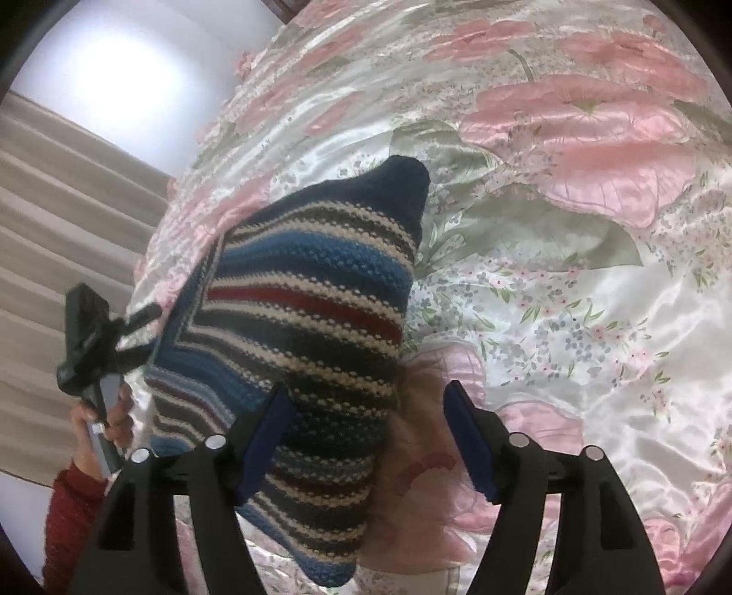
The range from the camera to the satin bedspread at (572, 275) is 14 cm.
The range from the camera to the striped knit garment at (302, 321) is 14 cm.
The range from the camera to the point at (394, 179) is 17 cm.
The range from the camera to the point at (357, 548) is 13 cm.
